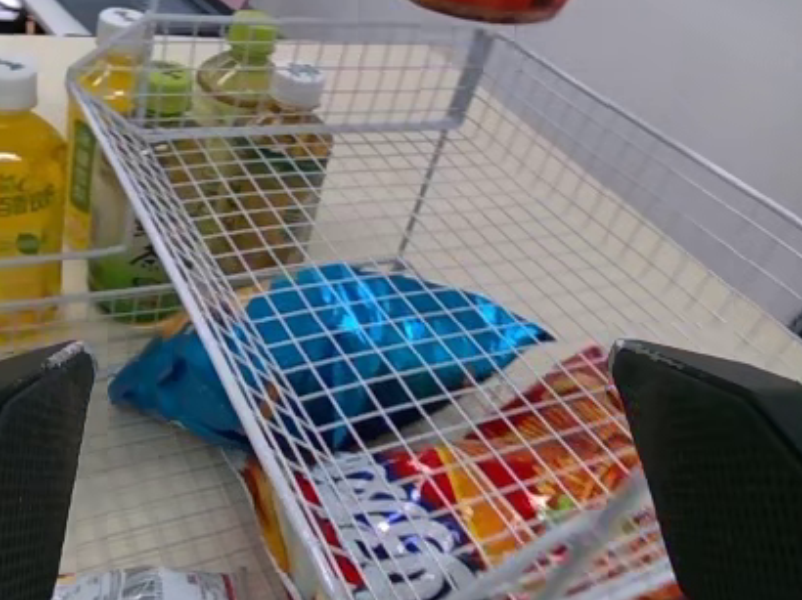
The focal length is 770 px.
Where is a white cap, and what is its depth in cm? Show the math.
Pixel: (298, 85)
Endpoints: (270, 85), (323, 85)
Apparent size = 323 - 270 = 53 px
Physical size ≈ 2.8 cm
Distance = focal length * physical size / apparent size = 770 * 2.8 / 53 = 40.7 cm
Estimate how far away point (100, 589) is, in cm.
28.6
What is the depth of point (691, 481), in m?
0.085
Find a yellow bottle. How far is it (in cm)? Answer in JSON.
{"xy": [2, 155], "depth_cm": 35.3}
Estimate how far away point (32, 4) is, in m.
1.060
